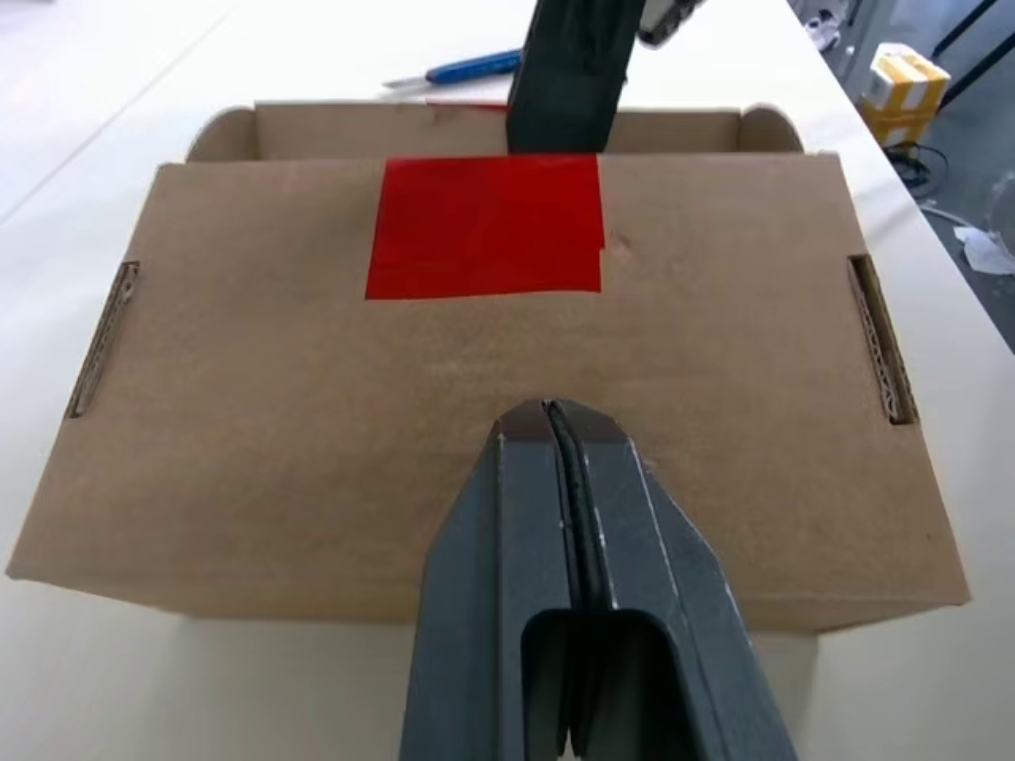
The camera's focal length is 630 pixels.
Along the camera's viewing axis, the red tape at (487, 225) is 13.0 cm out.
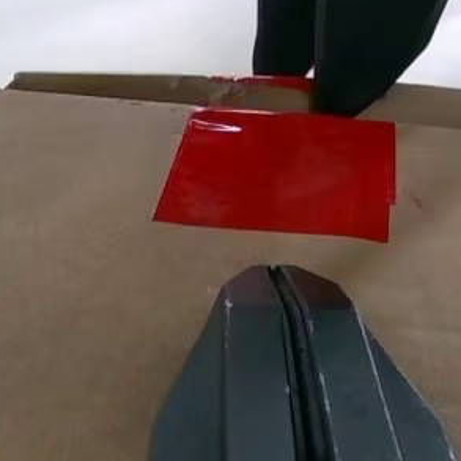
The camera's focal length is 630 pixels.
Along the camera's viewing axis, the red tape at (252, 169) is 12.6 cm out.
